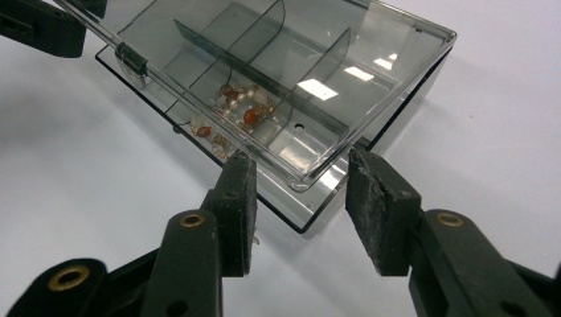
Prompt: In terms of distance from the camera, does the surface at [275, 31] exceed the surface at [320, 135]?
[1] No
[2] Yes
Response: 2

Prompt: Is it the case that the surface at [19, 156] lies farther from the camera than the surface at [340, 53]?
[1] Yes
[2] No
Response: 1

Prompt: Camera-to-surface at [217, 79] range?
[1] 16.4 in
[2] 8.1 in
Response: 2

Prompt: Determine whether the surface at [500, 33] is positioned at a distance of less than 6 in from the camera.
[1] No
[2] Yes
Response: 1

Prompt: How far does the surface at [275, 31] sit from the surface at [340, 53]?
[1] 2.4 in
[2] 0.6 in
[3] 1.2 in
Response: 1

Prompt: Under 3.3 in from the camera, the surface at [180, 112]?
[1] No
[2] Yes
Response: 1

